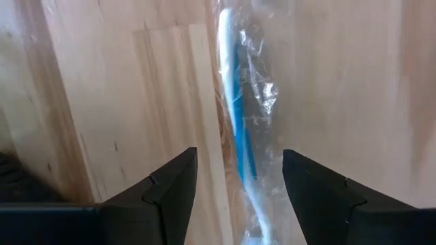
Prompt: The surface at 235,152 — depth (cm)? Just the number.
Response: 13.4

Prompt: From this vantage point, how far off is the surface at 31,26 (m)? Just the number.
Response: 0.129

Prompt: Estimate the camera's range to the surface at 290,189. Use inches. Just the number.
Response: 3.7

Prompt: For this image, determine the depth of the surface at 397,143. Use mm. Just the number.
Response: 128

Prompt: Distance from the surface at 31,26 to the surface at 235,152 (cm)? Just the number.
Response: 14.3

